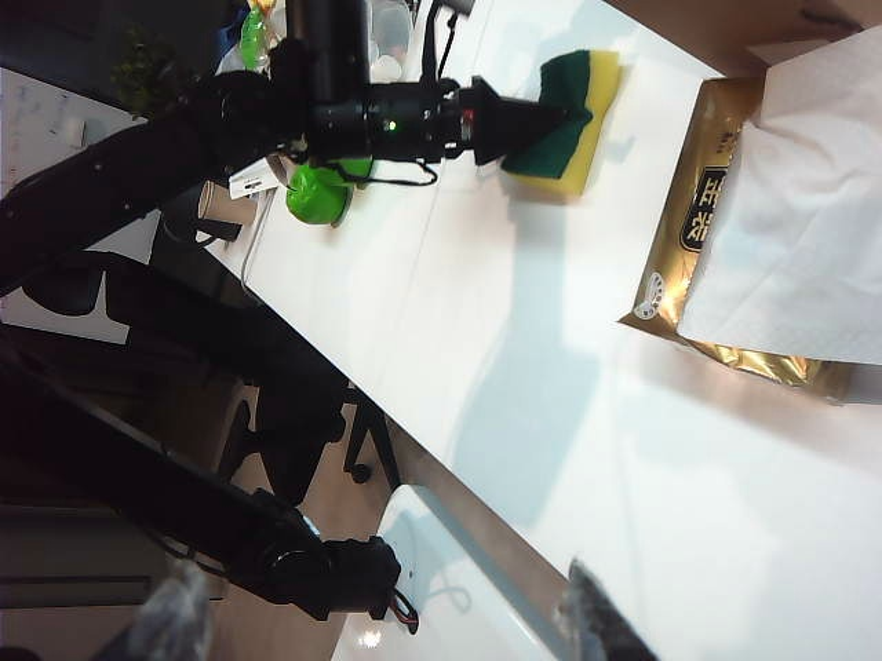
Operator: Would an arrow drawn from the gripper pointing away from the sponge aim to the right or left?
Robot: Left
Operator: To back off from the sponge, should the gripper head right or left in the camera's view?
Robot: Left
